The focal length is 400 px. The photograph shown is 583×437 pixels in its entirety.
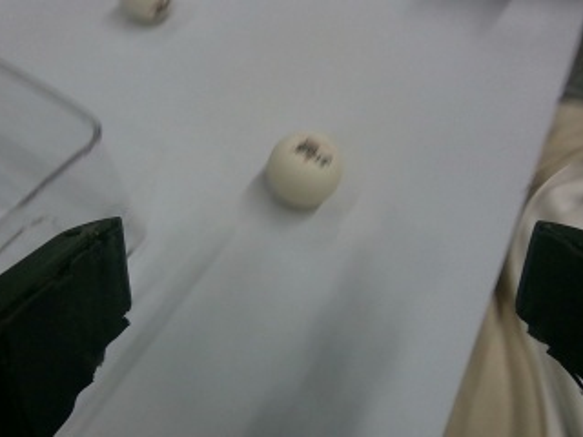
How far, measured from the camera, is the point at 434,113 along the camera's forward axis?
0.273 meters

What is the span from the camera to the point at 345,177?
240mm

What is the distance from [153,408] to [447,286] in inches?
6.12

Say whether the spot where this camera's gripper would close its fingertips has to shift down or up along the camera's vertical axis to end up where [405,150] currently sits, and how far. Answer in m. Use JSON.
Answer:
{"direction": "up", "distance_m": 0.051}

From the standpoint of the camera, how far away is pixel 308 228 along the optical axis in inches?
8.72

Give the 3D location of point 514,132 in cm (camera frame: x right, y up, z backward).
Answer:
(15.2, 5.9, -27.1)

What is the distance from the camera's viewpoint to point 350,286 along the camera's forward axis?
20.7 centimetres

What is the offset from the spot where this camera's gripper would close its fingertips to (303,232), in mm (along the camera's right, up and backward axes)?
(-1, 0, -106)

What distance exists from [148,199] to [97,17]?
174 mm

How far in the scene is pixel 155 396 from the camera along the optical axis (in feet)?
0.570

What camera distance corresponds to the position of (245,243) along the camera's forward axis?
0.214 metres

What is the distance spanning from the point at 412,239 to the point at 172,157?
0.489 ft

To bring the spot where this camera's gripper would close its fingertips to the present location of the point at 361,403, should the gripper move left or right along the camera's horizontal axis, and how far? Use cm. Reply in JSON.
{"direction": "right", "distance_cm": 2.4}

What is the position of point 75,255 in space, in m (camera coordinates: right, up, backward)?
(-0.040, -0.007, -0.072)

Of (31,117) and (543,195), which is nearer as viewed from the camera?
(31,117)

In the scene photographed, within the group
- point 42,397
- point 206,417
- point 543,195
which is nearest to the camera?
point 42,397

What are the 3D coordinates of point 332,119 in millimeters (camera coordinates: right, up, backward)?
(27, 66, -263)

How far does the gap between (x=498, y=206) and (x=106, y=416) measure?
0.770 ft

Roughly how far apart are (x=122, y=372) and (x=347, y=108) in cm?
20.6

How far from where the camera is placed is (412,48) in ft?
1.004

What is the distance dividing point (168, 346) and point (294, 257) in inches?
3.00

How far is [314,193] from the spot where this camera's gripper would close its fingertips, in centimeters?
9.1

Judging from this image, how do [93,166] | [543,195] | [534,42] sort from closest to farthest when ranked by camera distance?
[93,166] < [543,195] < [534,42]

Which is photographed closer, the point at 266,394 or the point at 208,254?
the point at 266,394

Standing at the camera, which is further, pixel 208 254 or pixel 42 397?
pixel 208 254

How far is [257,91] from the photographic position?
270 millimetres

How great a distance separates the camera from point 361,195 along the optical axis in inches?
9.25
